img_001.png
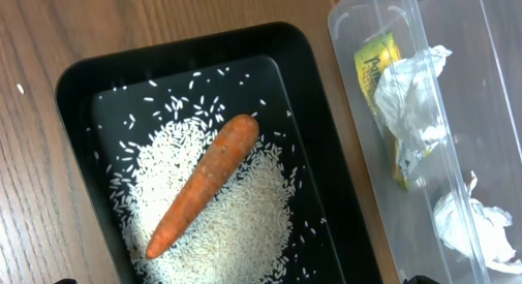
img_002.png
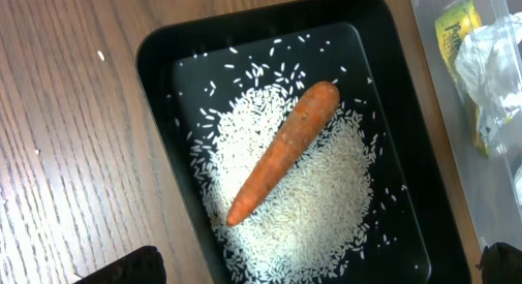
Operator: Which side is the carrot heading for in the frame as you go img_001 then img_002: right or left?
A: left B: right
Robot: B: right
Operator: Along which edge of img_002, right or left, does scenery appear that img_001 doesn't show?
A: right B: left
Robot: B: left
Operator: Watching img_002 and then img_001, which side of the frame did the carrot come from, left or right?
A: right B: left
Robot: A: right
